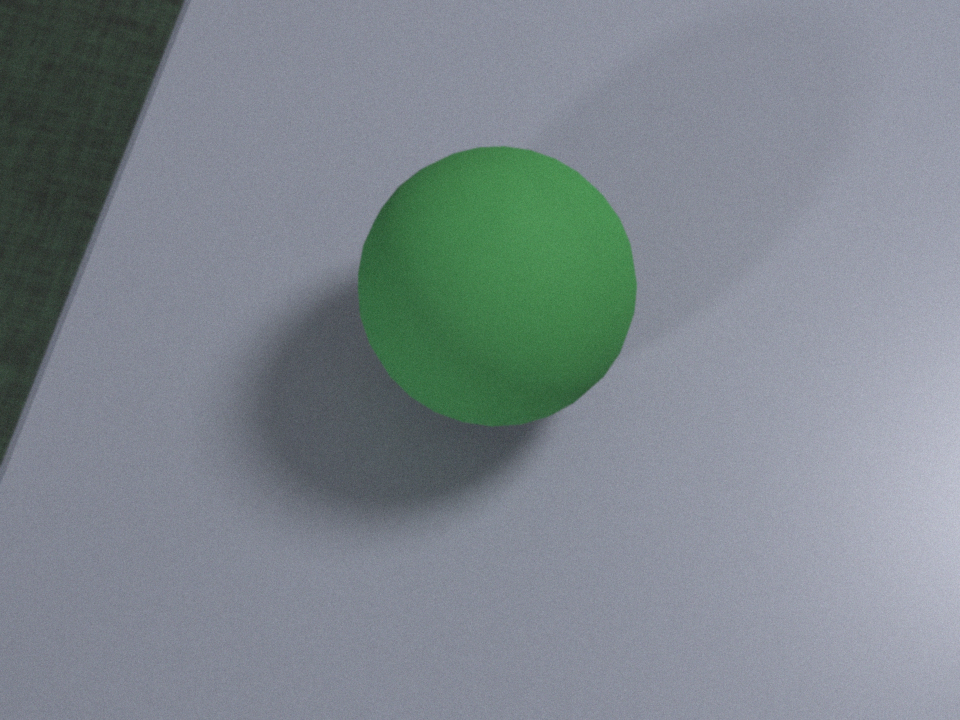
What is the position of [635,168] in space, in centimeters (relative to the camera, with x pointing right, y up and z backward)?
(3.6, 4.4, -40.2)

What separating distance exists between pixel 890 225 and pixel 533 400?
0.365ft

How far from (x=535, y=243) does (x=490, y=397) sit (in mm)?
32

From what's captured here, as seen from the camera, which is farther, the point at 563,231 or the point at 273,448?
the point at 273,448

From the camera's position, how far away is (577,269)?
1.083 feet

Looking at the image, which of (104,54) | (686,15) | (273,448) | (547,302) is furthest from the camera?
(104,54)

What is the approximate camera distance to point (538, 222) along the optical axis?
1.079ft

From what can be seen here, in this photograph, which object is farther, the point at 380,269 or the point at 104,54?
the point at 104,54

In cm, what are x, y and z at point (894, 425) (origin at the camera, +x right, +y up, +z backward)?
(9.0, -1.4, -37.8)

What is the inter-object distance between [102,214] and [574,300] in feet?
0.39

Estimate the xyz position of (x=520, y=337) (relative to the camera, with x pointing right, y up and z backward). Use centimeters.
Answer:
(0.8, 0.4, -32.8)

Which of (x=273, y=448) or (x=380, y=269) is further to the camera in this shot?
(x=273, y=448)

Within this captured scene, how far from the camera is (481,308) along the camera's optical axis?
326mm

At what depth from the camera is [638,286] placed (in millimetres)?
389

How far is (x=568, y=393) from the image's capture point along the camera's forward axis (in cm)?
34.2

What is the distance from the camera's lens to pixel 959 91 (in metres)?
0.42

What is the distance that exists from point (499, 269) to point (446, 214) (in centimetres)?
1.6

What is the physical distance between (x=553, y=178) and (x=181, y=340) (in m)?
0.09

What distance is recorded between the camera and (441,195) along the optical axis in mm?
333

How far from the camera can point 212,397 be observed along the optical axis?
0.37 meters

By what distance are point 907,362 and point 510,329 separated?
0.11 metres

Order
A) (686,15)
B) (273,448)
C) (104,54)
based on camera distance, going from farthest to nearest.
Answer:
(104,54) > (686,15) > (273,448)

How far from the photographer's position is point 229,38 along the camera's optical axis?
0.41 metres
